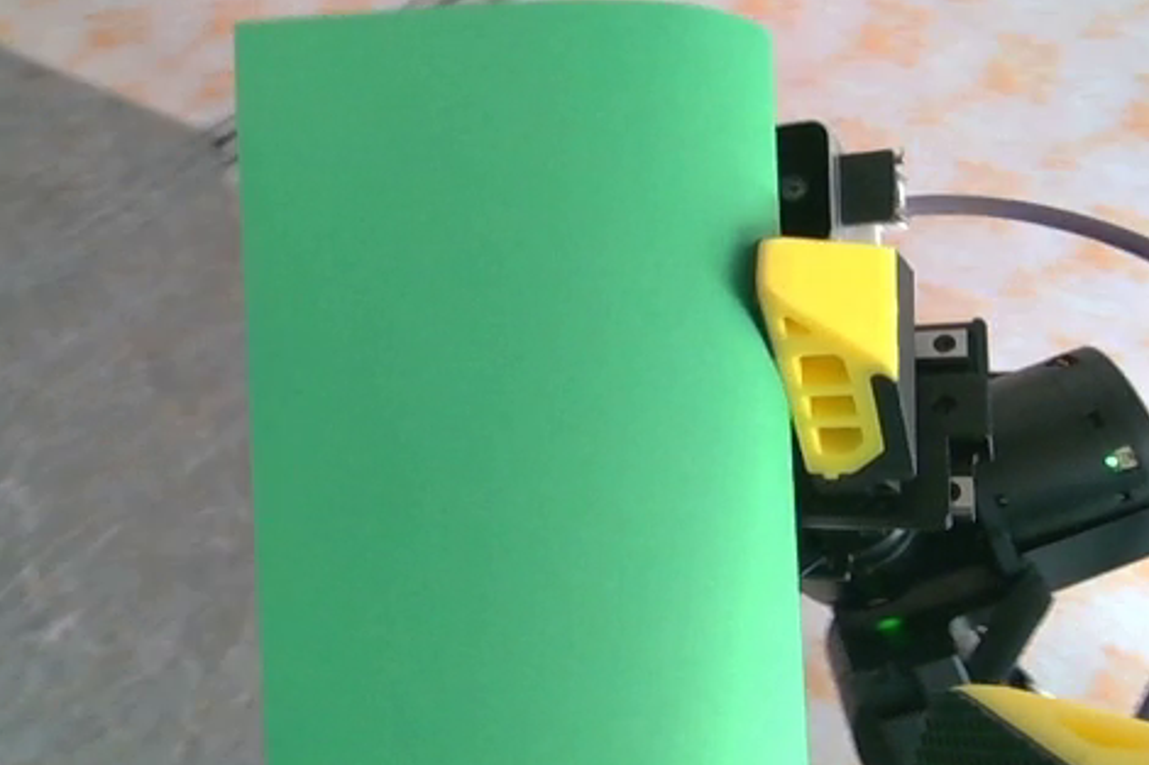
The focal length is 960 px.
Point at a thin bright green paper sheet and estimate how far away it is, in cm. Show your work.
Position in the image: (524, 441)
Edge pixels: (253, 464), (788, 438)
Apparent span = √((788 - 253)² + (464 - 438)²) = 536 px
Actual span ≈ 12.3 cm
Distance = focal length · actual span / apparent span = 960 · 12.3 / 536 = 22.0 cm
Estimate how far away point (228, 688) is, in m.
0.55
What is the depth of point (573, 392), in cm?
20.6
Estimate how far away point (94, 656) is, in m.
0.47
